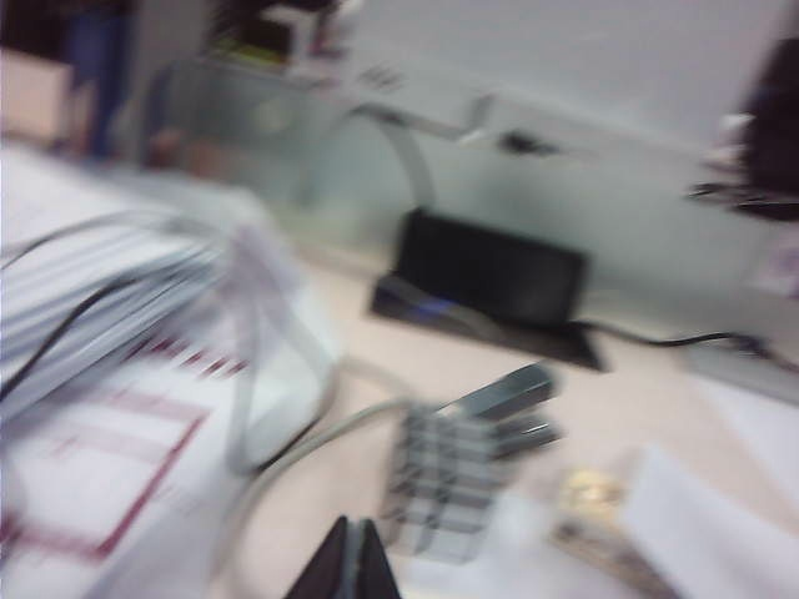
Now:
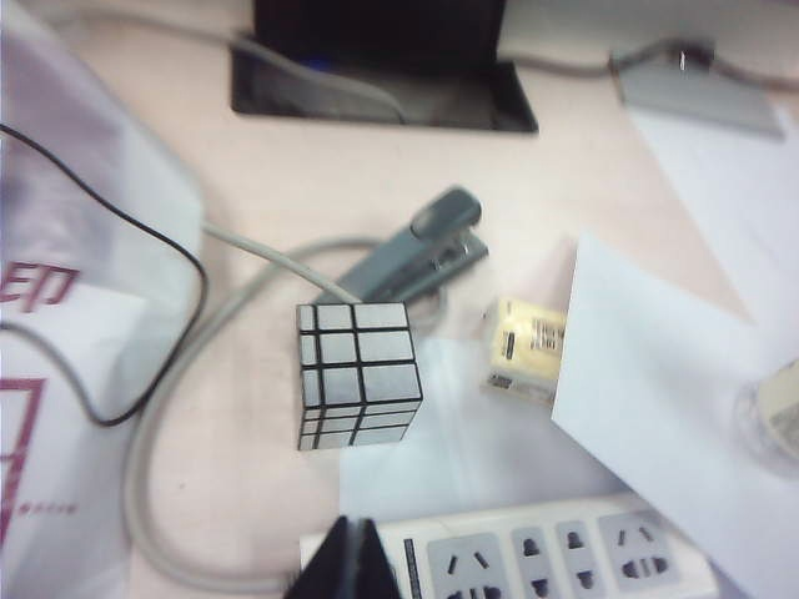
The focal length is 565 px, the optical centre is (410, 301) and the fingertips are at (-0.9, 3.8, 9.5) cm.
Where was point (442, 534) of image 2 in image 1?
out of view
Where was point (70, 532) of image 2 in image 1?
[181, 532]
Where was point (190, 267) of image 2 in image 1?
[318, 386]
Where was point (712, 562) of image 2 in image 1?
out of view
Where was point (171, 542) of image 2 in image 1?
[251, 583]
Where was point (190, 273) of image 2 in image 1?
[317, 390]
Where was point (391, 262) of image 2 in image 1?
[479, 405]
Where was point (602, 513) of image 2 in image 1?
out of view
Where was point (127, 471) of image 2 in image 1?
[233, 513]
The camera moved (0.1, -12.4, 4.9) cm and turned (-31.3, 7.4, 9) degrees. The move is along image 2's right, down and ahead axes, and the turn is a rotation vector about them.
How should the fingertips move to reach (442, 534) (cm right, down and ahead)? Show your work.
Match in image 1: out of view, so can't triangulate
Depth ≈ 26.0 cm
Right of the camera = (x - centre x) × depth / focal length = (442 - 410) × 26.0 / 565 = 1.5 cm
Down from the camera = (y - centre y) × depth / focal length = (534 - 301) × 26.0 / 565 = 10.7 cm
From the fingertips = (right, down, depth) - fingertips = (1.5, 10.7, 26.0) - (-0.9, 3.8, 9.5) = (2.4, 6.9, 16.5) cm
Between the fingers? no
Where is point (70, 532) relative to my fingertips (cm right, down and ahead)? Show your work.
Match in image 1: (181, 532)
Lens distortion: small
Corrected for the turn = (181, 532) rotated by (31.3, -7.4, -9) degrees = (128, 253)
Disparity in y = 253 - 532 = -279 px
Pixels from centre = 253 - 301 = -48 px
Depth = (focal length × move down - pixels from centre × move ahead) / disparity = (565 × (-12.4) - (-48) × 4.9) / (-279) = (-7006 - (-235.2)) / (-279) = -6770.8 / (-279) = 24.3 cm
Right of the camera = (x - centre x) × depth / focal length = (70 - 410) × 24.3 / 565 = -14.6 cm
Down from the camera = (y - centre y) × depth / focal length = (532 - 301) × 24.3 / 565 = 9.9 cm
From the fingertips = (right, down, depth) - fingertips = (-14.6, 9.9, 24.3) - (-0.9, 3.8, 9.5) = (-13.7, 6.1, 14.8) cm
Between the fingers? no
